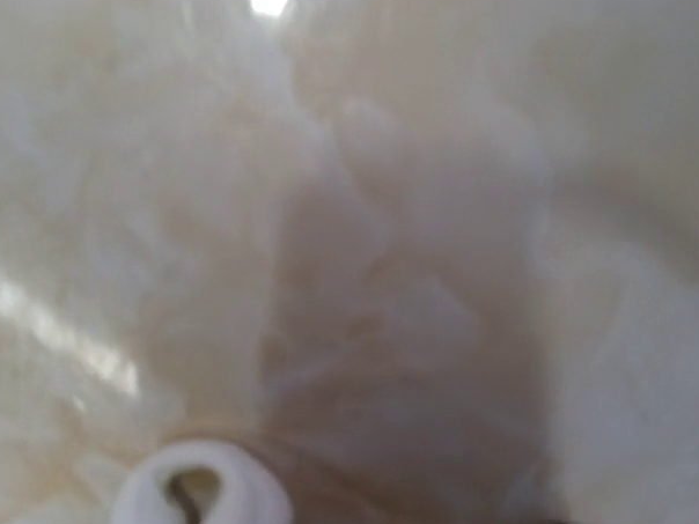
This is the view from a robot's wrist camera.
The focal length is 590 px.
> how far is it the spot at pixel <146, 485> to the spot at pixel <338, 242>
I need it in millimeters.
51 mm
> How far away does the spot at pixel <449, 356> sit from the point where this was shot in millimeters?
87 mm
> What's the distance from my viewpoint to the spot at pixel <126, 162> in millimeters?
80 mm
